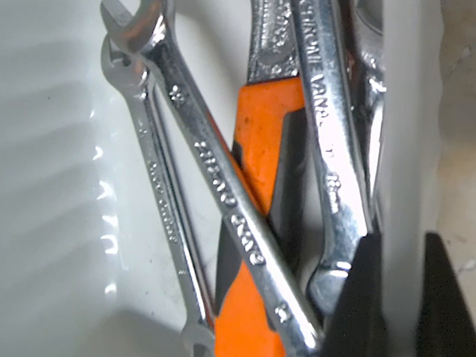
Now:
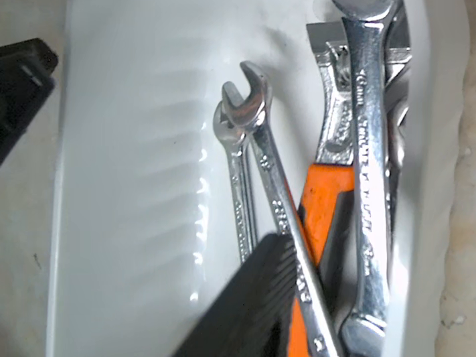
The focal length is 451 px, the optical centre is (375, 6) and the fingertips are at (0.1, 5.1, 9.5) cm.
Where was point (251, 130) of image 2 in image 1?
[151, 55]
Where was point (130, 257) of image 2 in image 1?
[5, 254]
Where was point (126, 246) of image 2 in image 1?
out of view
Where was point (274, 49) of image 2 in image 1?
out of view
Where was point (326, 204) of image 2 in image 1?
[269, 134]
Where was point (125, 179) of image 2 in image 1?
out of view
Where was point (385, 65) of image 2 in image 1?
out of view
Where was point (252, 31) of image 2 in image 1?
out of view
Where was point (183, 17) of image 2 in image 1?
out of view
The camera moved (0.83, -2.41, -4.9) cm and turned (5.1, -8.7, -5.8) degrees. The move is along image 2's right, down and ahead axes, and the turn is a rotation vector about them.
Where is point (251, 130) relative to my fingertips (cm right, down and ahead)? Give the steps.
In image 1: (151, 55)
Lens distortion: small, but non-square pixels can throw off triangulation
Depth by eye ≈ 19.9 cm
Right of the camera ≈ -5.5 cm
Down from the camera ≈ 5.1 cm
Offset = (right, down, depth) - fingertips = (-5.5, 5.1, 19.9) - (0.1, 5.1, 9.5) = (-5.6, 0.0, 10.4) cm
Is that point where the fingertips would close? no
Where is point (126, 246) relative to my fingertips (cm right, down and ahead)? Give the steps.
In image 1: out of view, so can't triangulate
Depth by eye ≈ 22.8 cm
Right of the camera ≈ -12.7 cm
Down from the camera ≈ 11.4 cm
Offset = (right, down, depth) - fingertips = (-12.7, 11.4, 22.8) - (0.1, 5.1, 9.5) = (-12.8, 6.3, 13.3) cm
Is that point where the fingertips would close? no
